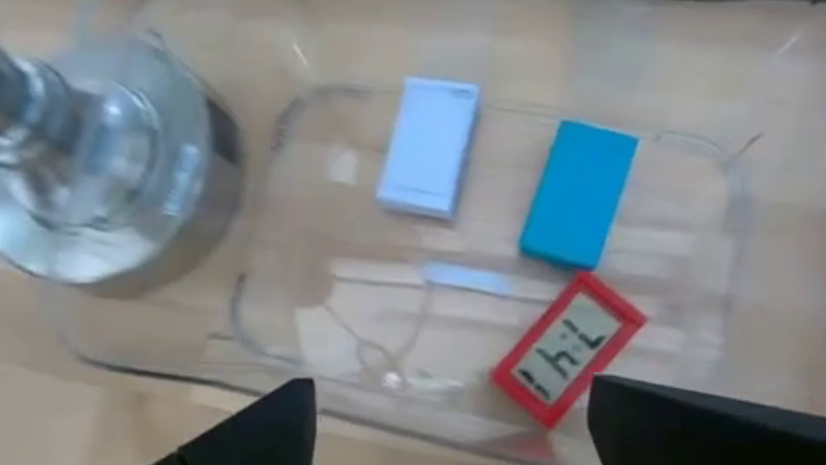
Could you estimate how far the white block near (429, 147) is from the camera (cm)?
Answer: 26.7 cm
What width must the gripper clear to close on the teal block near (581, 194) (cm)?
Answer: 3.5 cm
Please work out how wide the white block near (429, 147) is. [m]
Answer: 0.037 m
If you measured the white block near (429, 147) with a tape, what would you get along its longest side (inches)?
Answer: 2.5 in
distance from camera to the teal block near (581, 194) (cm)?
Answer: 25.2 cm
